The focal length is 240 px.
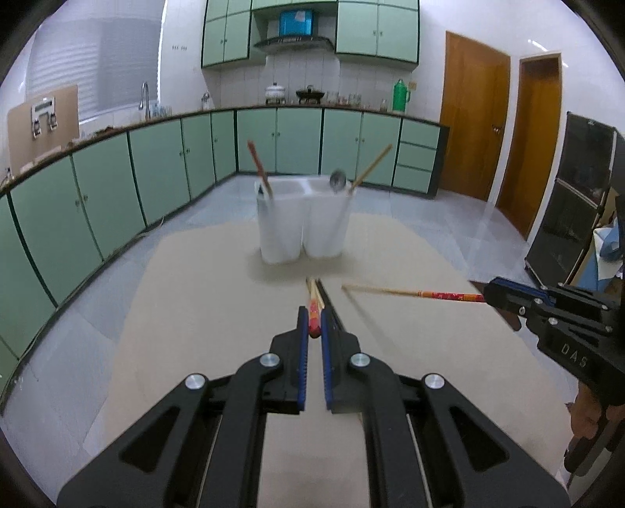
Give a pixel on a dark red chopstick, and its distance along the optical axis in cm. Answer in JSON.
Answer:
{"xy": [259, 167], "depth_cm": 26.1}

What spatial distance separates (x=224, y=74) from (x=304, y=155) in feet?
5.57

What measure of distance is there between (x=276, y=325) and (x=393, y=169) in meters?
2.18

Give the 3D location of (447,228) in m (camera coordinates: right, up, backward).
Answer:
(1.060, 0.224, -1.686)

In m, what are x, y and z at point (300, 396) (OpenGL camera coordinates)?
(-0.004, -0.043, -0.064)

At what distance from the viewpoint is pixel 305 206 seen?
1.103ft

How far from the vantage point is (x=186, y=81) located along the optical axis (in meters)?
1.79

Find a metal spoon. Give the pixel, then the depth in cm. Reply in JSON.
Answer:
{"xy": [337, 180], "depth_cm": 37.8}

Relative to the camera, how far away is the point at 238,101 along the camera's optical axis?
246.1 centimetres

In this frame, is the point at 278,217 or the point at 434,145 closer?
the point at 278,217

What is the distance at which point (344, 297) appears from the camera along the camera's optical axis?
33.1cm

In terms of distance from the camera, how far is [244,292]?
12.97 inches

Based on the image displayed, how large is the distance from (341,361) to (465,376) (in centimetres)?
24.7

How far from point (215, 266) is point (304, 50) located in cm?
283.9

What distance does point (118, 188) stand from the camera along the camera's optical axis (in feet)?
3.43

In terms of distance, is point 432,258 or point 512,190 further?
point 512,190

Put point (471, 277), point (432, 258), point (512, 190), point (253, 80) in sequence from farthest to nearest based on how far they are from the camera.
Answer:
point (253, 80) → point (512, 190) → point (471, 277) → point (432, 258)

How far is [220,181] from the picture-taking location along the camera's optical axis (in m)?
2.31

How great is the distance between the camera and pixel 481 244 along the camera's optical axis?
4.991ft

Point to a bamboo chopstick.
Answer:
(371,166)
